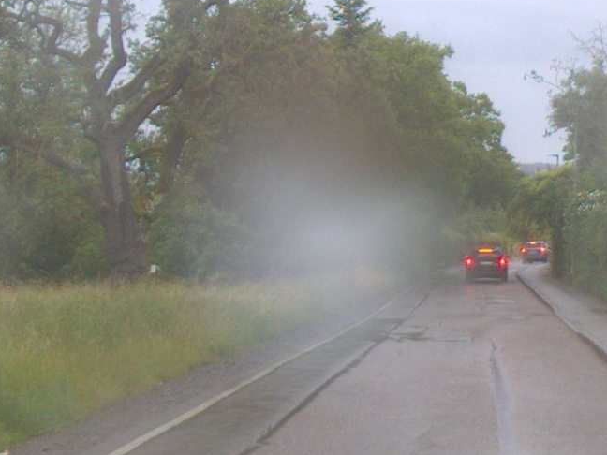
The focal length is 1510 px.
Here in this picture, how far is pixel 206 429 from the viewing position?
45.5 feet

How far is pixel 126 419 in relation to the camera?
15.1 m

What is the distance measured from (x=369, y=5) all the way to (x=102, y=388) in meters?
46.9

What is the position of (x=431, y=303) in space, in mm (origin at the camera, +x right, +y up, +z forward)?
(3728, -2118, 44203)

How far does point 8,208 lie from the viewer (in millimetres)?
55495

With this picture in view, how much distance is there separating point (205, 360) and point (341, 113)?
28393 mm

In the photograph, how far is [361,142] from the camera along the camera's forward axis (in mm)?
51599

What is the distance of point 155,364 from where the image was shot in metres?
19.6

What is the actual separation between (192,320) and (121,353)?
614 centimetres

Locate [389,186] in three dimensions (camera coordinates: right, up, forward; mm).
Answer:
(3535, 1589, 62642)

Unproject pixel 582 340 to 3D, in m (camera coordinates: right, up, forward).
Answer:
(4.79, -1.86, 25.80)

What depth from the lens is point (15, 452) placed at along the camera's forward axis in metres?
12.9

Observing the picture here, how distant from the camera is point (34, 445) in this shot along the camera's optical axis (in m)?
13.4

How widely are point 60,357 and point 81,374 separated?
293mm

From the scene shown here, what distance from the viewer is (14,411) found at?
1407cm

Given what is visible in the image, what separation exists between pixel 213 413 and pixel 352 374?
4.64 meters

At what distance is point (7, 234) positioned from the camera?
57.2 m
